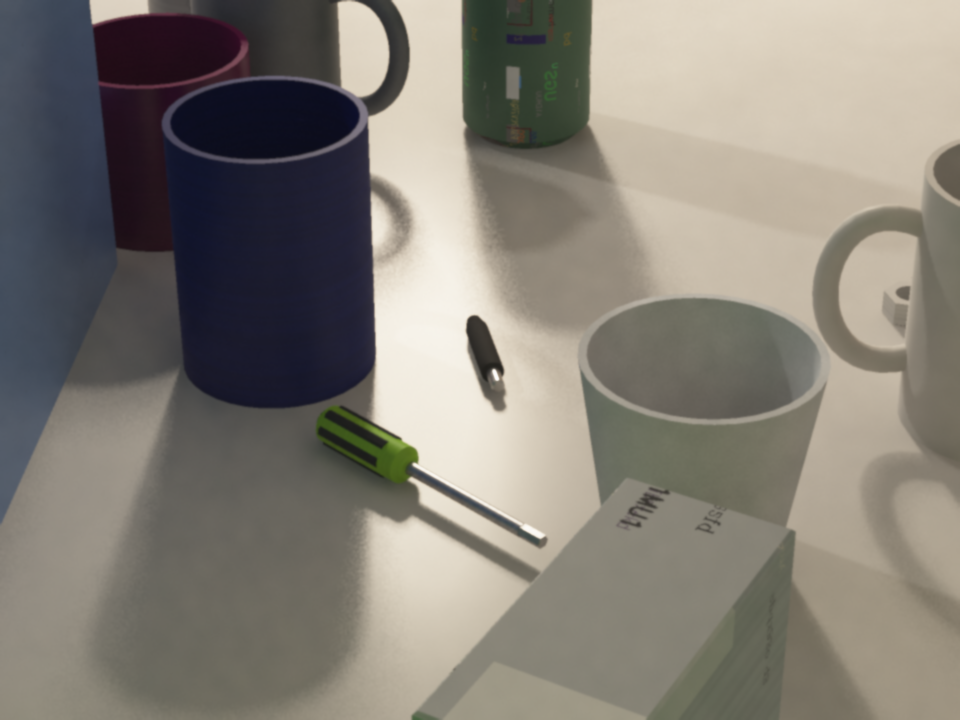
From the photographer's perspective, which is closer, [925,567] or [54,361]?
[925,567]

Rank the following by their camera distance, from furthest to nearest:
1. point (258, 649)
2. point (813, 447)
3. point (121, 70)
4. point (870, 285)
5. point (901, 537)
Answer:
point (121, 70), point (870, 285), point (813, 447), point (901, 537), point (258, 649)

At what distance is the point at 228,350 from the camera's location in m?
0.812

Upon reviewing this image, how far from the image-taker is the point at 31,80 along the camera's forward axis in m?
0.777

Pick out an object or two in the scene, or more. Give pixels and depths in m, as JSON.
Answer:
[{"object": "mug", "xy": [928, 307], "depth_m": 0.774}, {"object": "plug", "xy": [485, 352], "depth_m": 0.839}]

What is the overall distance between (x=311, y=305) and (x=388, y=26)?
0.215 m

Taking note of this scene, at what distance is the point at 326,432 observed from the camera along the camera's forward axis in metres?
0.789

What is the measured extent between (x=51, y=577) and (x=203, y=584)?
5.3cm

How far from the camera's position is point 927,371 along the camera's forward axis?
78.4cm

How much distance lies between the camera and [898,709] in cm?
67.1

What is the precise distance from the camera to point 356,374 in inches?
32.82

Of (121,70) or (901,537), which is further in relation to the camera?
(121,70)

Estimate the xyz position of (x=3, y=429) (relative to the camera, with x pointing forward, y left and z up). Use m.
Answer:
(0.757, 0.169, -0.025)

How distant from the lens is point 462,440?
2.633ft

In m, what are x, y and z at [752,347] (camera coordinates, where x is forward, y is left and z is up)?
(0.731, -0.093, 0.004)

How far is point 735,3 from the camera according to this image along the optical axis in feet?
3.846

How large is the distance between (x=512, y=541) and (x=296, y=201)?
14.8 centimetres

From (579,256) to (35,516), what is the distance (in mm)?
279
